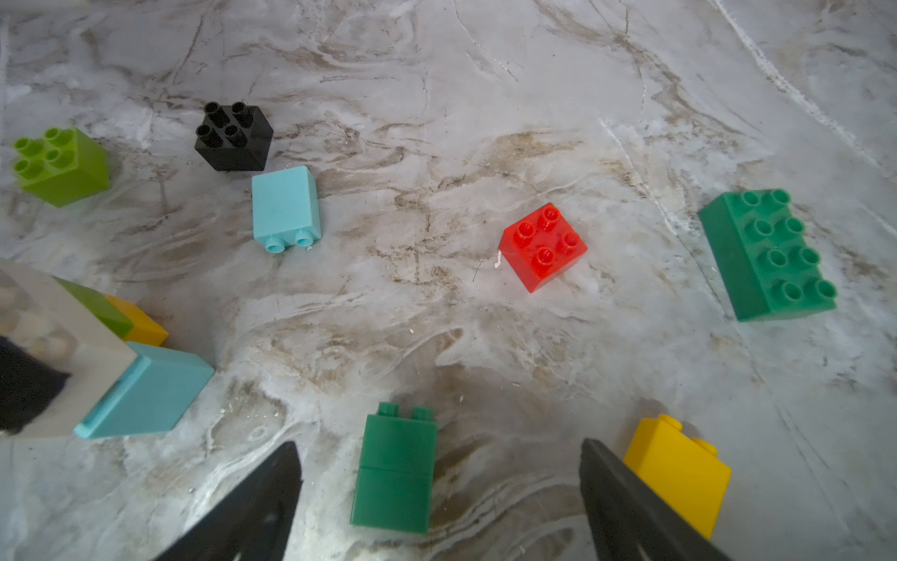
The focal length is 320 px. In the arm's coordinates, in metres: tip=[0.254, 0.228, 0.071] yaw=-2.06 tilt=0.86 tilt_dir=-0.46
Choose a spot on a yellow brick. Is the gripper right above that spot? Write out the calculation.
Yellow brick: at (674, 462)
Going straight down, the gripper lands at: (446, 445)
Error right in the picture ~ 0.095 m
Error up in the picture ~ -0.004 m
Picture right, in the arm's axes = (cos(yaw), sin(yaw)) = (cos(-2.06), sin(-2.06)) = (-0.470, -0.883)
Picture up, in the arm's axes = (-sin(yaw), cos(yaw)) = (0.883, -0.470)
Move = error right * picture right + error up * picture up = 0.095 * (-0.470, -0.883) + (-0.004) * (0.883, -0.470) = (-0.048, -0.082) m
Target = tip + move = (0.254, 0.228) + (-0.048, -0.082) = (0.206, 0.146) m
Distance to move = sqrt((-0.048)**2 + (-0.082)**2) = 0.095 m
Lined up (within 0.02 m)? 0.095 >= 0.02, so no
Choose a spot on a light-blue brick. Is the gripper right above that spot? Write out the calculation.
Light-blue brick: at (285, 191)
Going straight down, the gripper lands at: (446, 445)
Error right in the picture ~ -0.092 m
Error up in the picture ~ 0.120 m
Picture right, in the arm's axes = (cos(yaw), sin(yaw)) = (cos(-2.06), sin(-2.06)) = (-0.470, -0.883)
Picture up, in the arm's axes = (-sin(yaw), cos(yaw)) = (0.883, -0.470)
Move = error right * picture right + error up * picture up = -0.092 * (-0.470, -0.883) + 0.120 * (0.883, -0.470) = (0.149, 0.025) m
Target = tip + move = (0.254, 0.228) + (0.149, 0.025) = (0.403, 0.253) m
Distance to move = sqrt(0.149**2 + 0.025**2) = 0.151 m
Lined up (within 0.02 m)? 0.151 >= 0.02, so no
